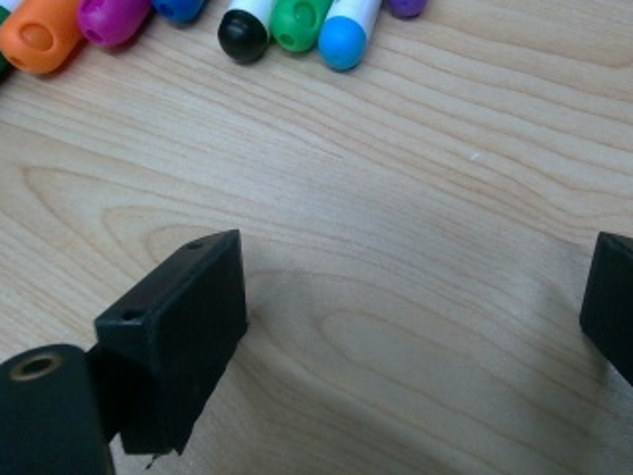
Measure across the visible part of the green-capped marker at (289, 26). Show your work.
Physical size ≈ 1.6 cm
Opposite edges: (270, 26), (321, 26)
Apparent size = 321 - 270 = 51 px
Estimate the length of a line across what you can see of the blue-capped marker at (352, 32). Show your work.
Physical size ≈ 1.4 cm
Opposite edges: (324, 21), (369, 39)
Apparent size = √((369 - 324)² + (39 - 21)²) = 48 px
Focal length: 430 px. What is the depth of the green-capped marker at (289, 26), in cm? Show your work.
Distance from the camera = focal length × physical size / apparent size = 430 × 1.6 / 51 = 13.5 cm
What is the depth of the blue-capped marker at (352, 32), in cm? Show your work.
Distance from the camera = focal length × physical size / apparent size = 430 × 1.4 / 48 = 12.5 cm
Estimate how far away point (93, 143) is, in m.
0.13
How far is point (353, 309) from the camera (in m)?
0.10
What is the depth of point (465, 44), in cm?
14.7
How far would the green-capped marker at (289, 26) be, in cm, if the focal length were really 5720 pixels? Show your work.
Distance from the camera = focal length × physical size / apparent size = 5720 × 1.6 / 51 = 179.5 cm
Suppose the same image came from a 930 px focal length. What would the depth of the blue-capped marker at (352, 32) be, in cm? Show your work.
Distance from the camera = focal length × physical size / apparent size = 930 × 1.4 / 48 = 27.1 cm
